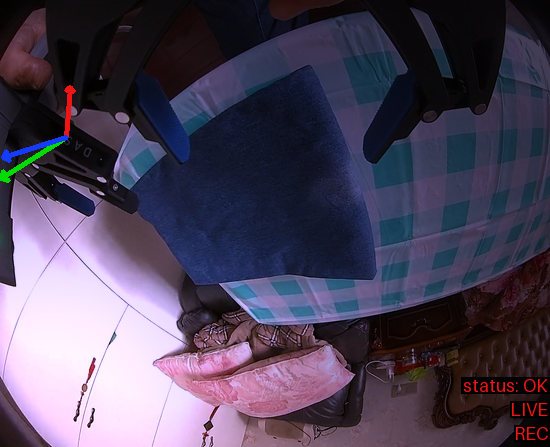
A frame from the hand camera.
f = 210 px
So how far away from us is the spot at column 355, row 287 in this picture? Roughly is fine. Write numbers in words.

sixteen inches

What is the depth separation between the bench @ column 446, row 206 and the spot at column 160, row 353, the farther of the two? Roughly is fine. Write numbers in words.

twenty-one inches

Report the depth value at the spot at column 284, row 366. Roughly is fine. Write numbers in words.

twenty-four inches

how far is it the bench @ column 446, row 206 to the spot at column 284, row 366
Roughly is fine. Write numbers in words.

twenty-seven inches

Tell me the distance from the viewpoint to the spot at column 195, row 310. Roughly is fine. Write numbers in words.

thirty-six inches

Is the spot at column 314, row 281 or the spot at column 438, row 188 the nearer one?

the spot at column 438, row 188

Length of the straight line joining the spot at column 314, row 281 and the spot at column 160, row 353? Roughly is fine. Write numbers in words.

thirty-six inches

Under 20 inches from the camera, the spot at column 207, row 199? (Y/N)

Y

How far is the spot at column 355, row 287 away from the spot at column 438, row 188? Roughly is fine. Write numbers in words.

ten inches

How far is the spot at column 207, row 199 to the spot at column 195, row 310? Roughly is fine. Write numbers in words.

thirty-four inches

